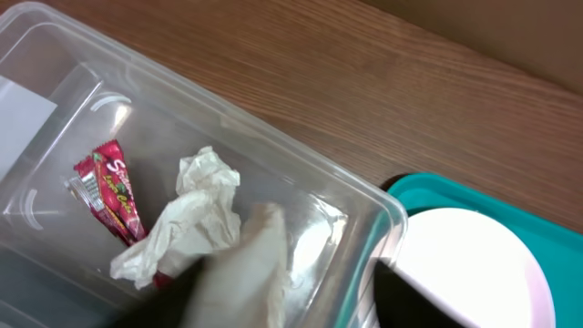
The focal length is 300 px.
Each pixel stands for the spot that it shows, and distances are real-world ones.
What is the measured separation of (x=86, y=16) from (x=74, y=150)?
0.15 meters

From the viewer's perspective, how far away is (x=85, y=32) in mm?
217

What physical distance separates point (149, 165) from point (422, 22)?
1.110 feet

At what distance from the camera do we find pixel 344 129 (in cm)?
31.9

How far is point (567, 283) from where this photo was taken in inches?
11.93

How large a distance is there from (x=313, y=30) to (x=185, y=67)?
150 mm

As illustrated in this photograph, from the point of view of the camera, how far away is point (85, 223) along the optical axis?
274mm

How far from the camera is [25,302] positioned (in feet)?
0.70

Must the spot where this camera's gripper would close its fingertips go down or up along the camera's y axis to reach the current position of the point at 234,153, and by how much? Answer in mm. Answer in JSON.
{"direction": "up", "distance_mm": 45}

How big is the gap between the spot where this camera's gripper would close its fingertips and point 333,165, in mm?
122

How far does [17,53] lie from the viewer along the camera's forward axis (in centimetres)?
22.0

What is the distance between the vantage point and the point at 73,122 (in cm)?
28.6

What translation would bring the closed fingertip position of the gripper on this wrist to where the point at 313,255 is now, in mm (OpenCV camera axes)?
(22, 54, 192)

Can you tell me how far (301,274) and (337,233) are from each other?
5.3 centimetres

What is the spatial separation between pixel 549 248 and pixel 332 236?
0.763ft

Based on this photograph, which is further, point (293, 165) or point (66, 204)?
point (66, 204)

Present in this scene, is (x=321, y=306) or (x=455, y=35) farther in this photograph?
(x=455, y=35)

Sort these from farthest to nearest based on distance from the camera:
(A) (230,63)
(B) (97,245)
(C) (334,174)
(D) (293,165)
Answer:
(A) (230,63) → (B) (97,245) → (D) (293,165) → (C) (334,174)

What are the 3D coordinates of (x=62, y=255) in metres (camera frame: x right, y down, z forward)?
(-0.210, 0.083, 0.267)

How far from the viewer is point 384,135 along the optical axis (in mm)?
321

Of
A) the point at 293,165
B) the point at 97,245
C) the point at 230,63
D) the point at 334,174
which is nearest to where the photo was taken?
the point at 334,174

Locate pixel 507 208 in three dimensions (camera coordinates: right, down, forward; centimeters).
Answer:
(22.3, 4.5, 30.3)

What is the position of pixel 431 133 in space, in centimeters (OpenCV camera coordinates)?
(15.3, -3.5, 32.5)

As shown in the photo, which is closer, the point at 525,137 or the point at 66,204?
the point at 66,204

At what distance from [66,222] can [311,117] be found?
25.8cm

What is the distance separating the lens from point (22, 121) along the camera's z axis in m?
0.25

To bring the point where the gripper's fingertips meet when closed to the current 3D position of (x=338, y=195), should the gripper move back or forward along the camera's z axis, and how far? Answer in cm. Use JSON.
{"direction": "forward", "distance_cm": 15.3}
